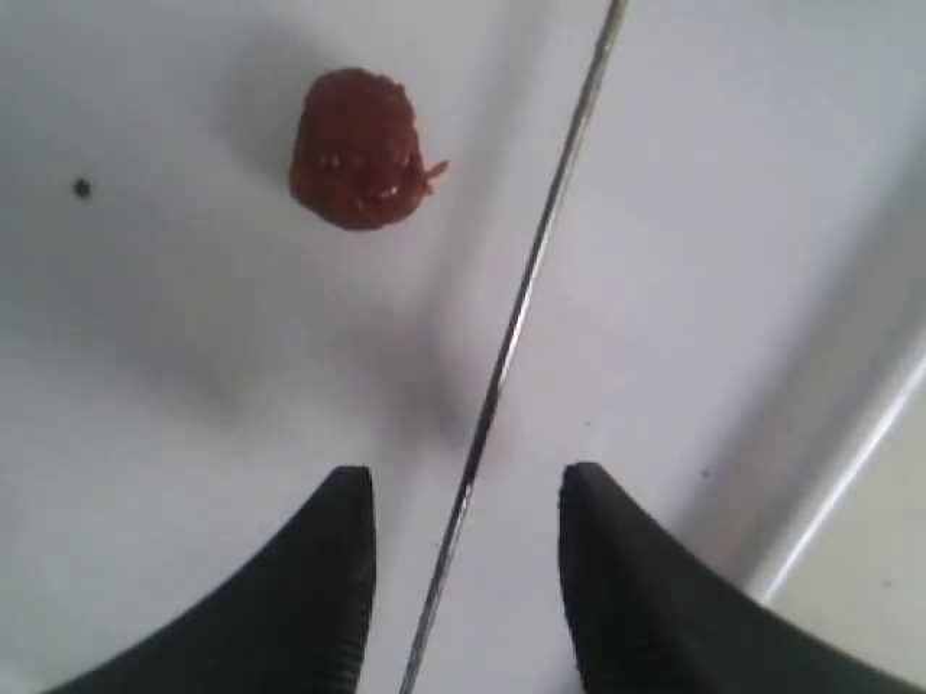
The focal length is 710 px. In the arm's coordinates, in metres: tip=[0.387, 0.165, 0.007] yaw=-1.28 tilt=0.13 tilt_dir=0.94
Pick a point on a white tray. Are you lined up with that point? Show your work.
White tray: at (210, 347)
Where the gripper would land: (474, 471)
Error right in the picture ≈ -0.051 m
Error up in the picture ≈ 0.022 m
Picture right, in the arm's axes = (cos(yaw), sin(yaw)) = (cos(-1.28), sin(-1.28)) = (0.287, -0.958)
Picture up, in the arm's axes = (-sin(yaw), cos(yaw)) = (0.958, 0.287)
Move = error right × picture right + error up × picture up = -0.051 × (0.287, -0.958) + 0.022 × (0.958, 0.287) = (0.006, 0.055) m
Goal = tip + move = (0.387, 0.165) + (0.006, 0.055) = (0.393, 0.220) m
Distance to move = √(0.006² + 0.055²) = 0.055 m
Lined up (within 0.02 m)? 0.055 ≥ 0.02, so no
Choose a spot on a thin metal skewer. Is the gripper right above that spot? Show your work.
Thin metal skewer: at (452, 542)
Where the gripper would land: (474, 471)
Error right in the picture ≈ -0.004 m
Error up in the picture ≈ -0.016 m
Picture right, in the arm's axes = (cos(yaw), sin(yaw)) = (cos(-1.28), sin(-1.28)) = (0.287, -0.958)
Picture up, in the arm's axes = (-sin(yaw), cos(yaw)) = (0.958, 0.287)
Move = error right × picture right + error up × picture up = -0.004 × (0.287, -0.958) + (-0.016) × (0.958, 0.287) = (-0.016, -0.001) m
Goal = tip + move = (0.387, 0.165) + (-0.016, -0.001) = (0.371, 0.164) m
Distance to move = √((-0.016)² + (-0.001)²) = 0.016 m
Lined up (within 0.02 m)? 0.016 < 0.02, so yes
